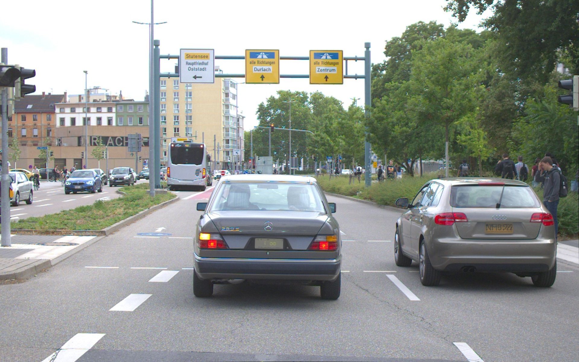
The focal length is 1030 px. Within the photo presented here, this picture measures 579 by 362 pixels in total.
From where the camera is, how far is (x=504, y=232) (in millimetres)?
12594

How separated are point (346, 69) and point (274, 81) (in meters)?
3.77

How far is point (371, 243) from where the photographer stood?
20543 millimetres

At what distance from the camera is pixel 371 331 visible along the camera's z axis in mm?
9758

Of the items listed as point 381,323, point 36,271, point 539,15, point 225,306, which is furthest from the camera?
point 539,15

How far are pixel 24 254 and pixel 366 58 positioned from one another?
37.8 meters

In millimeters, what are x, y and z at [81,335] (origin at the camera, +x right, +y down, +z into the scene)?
(-1788, 1360, 8977)

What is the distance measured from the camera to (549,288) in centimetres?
1344

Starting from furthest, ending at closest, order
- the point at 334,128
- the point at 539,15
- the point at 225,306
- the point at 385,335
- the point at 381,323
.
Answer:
the point at 334,128 > the point at 539,15 > the point at 225,306 > the point at 381,323 > the point at 385,335

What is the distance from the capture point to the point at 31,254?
53.8 feet

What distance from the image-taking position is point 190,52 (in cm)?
5164

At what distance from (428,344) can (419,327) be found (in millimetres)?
965

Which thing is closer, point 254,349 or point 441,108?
point 254,349

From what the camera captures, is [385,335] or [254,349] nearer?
[254,349]

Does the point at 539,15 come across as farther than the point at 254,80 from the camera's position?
No

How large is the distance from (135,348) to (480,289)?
620 centimetres

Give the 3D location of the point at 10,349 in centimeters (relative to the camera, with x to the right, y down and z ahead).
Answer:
(-224, 138, 834)

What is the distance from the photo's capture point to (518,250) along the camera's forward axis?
1250cm

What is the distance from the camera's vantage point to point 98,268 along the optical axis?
14.9 meters

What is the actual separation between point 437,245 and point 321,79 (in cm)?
3937

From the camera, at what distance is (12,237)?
19.4m

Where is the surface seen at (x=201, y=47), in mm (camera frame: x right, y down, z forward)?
(-4300, -6445, 51706)

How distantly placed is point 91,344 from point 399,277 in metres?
6.79
